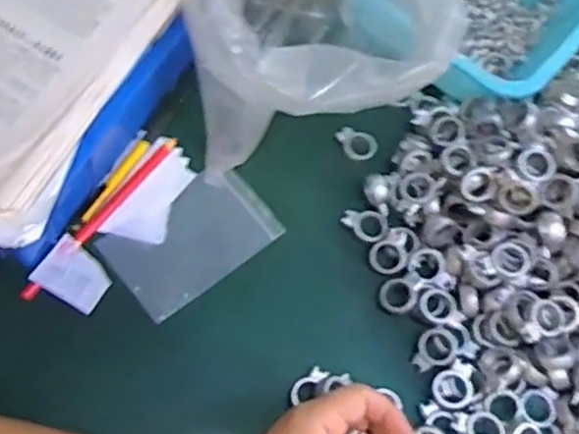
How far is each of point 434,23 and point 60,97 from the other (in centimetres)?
24.7

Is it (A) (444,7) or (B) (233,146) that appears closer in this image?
(A) (444,7)

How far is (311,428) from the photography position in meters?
0.383

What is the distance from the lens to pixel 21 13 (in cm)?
43.0

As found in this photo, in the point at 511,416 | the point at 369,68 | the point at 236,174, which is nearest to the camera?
the point at 369,68

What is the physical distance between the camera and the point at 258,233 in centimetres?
50.9

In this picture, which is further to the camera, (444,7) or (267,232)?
(267,232)

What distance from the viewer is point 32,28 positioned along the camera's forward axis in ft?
1.395

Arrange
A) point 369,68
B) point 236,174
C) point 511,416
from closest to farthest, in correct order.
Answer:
point 369,68 → point 511,416 → point 236,174

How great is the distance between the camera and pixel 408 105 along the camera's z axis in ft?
1.859

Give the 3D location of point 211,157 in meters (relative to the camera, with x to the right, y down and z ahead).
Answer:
(-0.062, -0.047, 0.516)

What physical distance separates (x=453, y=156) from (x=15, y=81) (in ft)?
1.076

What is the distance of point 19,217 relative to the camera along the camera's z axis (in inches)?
15.14

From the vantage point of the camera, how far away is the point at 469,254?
492 millimetres

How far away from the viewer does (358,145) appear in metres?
0.543

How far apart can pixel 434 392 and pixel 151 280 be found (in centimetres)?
21.6

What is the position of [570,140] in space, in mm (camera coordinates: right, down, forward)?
(204, -56, 499)

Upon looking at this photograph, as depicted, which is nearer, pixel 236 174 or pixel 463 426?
pixel 463 426

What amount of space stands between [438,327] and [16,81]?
1.111 feet

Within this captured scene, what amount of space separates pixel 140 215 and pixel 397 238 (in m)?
0.197

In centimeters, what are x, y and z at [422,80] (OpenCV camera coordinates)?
(8.7, -9.0, 44.0)

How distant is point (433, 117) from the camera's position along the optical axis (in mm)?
542

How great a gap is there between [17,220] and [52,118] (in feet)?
0.228
